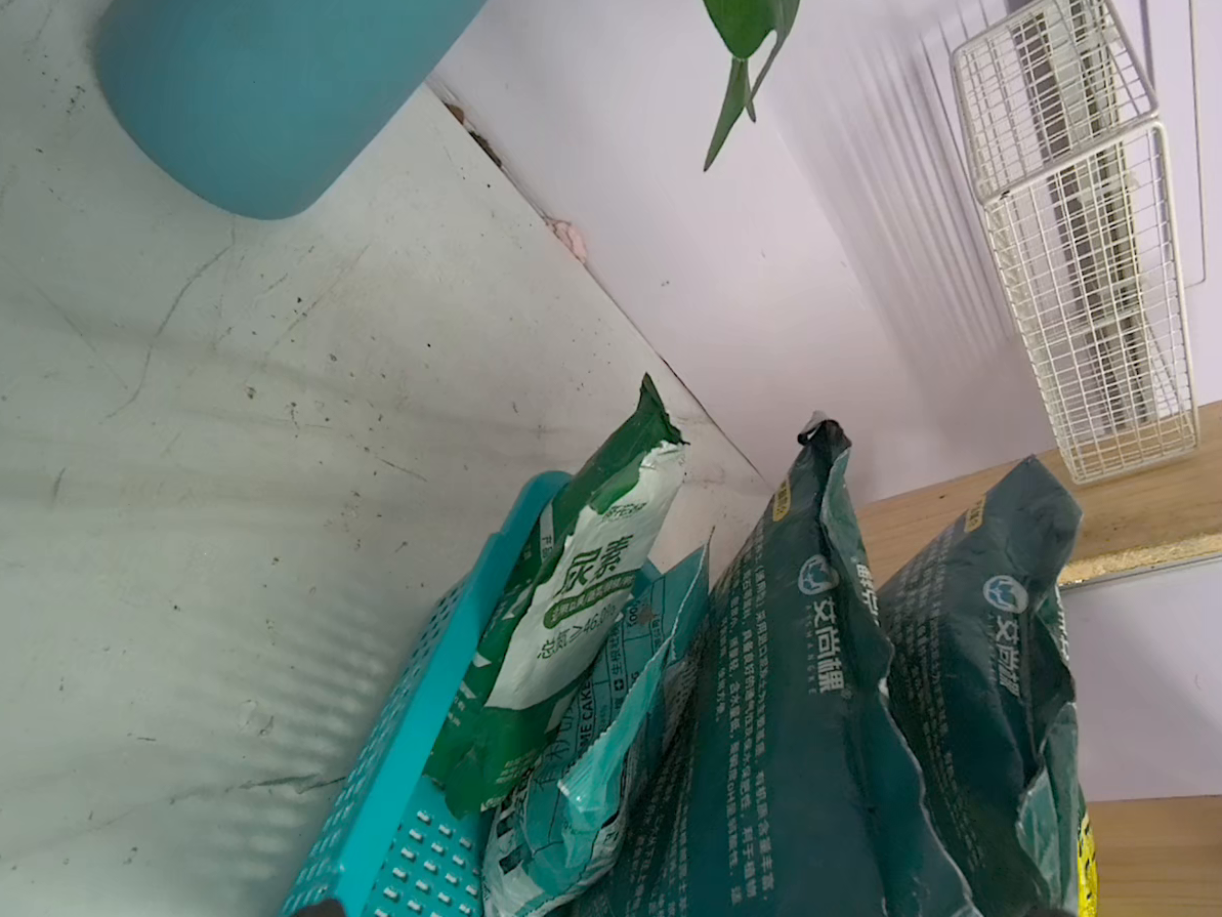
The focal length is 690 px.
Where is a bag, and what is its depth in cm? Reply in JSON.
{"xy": [582, 557], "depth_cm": 27.6}
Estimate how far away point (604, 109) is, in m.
0.498
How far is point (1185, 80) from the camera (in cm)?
44.8
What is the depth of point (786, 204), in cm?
54.5
